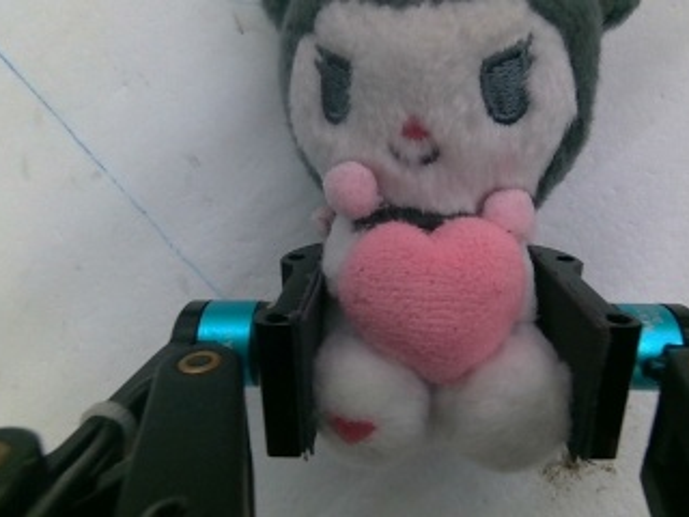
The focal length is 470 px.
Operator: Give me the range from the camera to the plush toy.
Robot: About 70mm
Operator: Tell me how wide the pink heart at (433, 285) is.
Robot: About 24mm
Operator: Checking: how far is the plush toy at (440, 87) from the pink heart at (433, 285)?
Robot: About 30mm
